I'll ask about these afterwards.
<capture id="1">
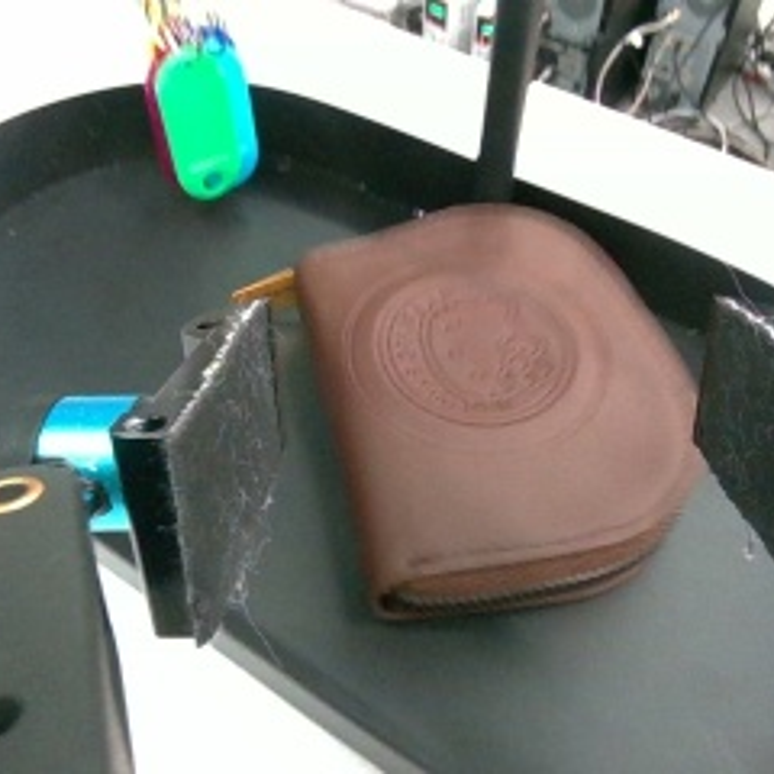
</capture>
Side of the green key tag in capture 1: left.
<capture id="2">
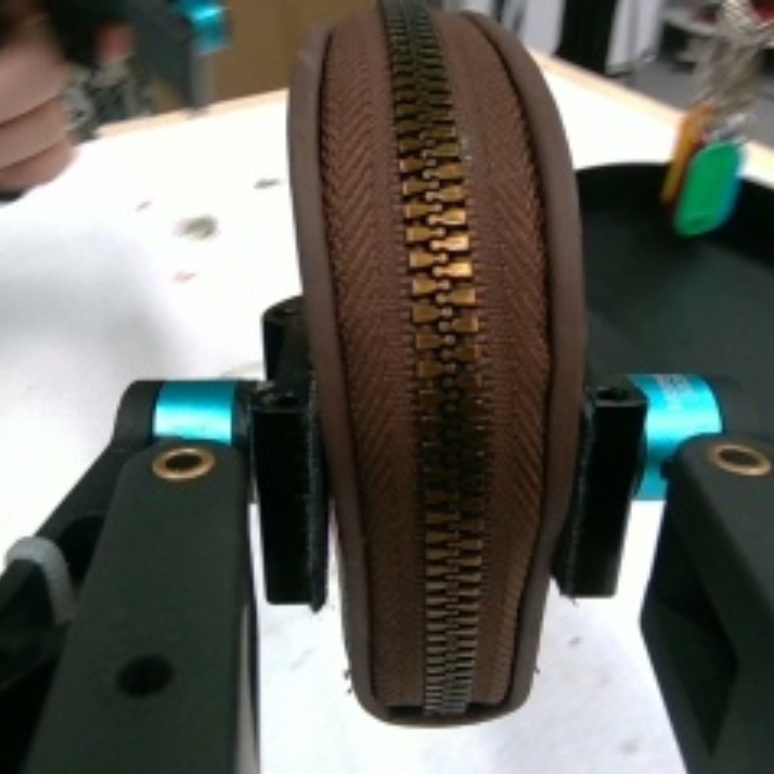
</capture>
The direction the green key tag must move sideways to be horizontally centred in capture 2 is left.
